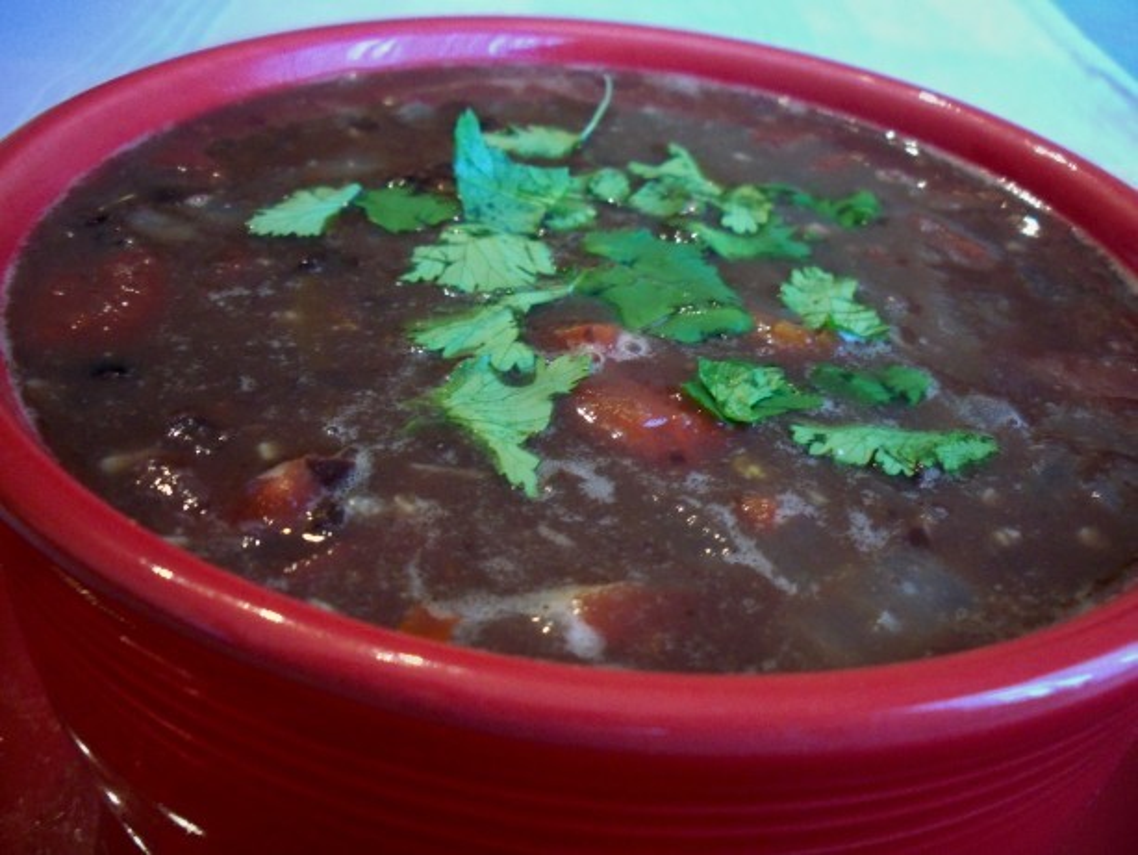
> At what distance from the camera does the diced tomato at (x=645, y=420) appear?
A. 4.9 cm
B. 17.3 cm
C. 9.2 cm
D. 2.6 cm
B. 17.3 cm
